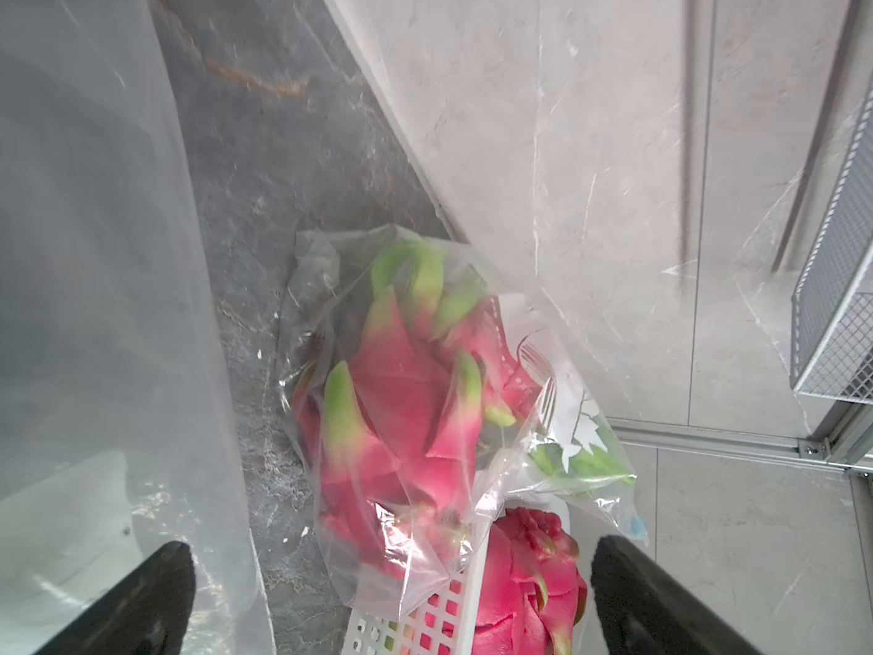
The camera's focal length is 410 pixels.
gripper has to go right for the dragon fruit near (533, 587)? yes
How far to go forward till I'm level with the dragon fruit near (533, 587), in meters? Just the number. 0.131
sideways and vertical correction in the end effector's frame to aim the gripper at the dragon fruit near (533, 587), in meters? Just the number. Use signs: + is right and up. (0.103, -0.207)
